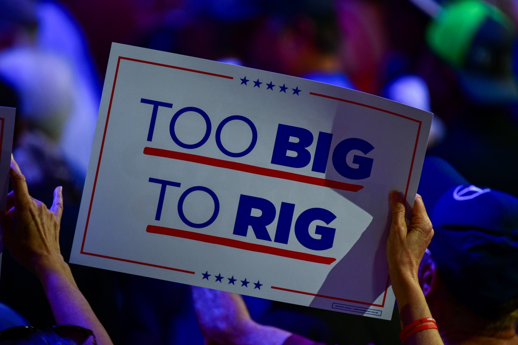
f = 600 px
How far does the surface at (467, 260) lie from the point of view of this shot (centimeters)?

Estimated at 112.8 cm.

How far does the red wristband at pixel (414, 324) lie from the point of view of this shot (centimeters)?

Estimated at 96.2 cm.

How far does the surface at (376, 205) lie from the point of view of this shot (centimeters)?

Estimated at 101.1 cm.

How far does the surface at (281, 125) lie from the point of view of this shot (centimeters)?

Estimated at 100.1 cm.

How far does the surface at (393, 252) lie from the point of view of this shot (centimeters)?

Estimated at 100.5 cm.

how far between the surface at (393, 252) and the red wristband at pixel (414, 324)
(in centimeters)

About 12.2 cm, straight-line.

